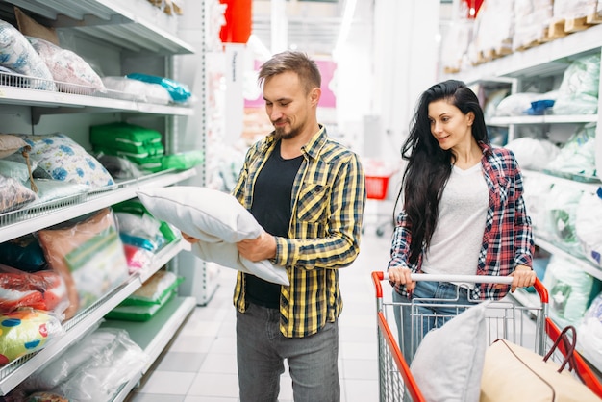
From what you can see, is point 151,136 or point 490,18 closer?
point 151,136

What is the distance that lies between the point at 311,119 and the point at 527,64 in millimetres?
2862

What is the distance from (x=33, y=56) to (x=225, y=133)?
463cm

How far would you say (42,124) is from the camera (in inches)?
113

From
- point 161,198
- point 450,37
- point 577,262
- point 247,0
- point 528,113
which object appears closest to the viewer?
point 161,198

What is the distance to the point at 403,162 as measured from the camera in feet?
25.1

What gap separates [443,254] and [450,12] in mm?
14600

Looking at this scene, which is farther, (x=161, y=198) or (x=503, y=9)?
(x=503, y=9)

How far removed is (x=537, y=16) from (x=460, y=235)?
8.65 feet

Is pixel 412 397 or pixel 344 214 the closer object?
pixel 412 397

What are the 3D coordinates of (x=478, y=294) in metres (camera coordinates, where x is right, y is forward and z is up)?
(0.67, 1.96, -0.35)

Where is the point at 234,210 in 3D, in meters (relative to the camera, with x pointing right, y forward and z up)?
(-0.18, 1.43, -0.03)

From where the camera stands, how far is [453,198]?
199cm

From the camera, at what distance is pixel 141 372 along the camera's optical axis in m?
2.75

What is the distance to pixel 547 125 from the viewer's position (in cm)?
464

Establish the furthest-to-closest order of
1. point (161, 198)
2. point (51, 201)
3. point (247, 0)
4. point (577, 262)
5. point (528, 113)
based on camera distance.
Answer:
point (247, 0) → point (528, 113) → point (577, 262) → point (51, 201) → point (161, 198)

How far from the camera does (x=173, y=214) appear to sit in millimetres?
1481

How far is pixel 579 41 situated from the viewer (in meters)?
3.30

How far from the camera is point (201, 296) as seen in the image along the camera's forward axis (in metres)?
4.30

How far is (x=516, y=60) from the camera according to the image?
170 inches

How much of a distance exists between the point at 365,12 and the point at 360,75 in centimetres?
193

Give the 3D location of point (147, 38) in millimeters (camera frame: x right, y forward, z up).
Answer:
(-1000, 3373, 1056)

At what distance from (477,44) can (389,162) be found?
9.78ft
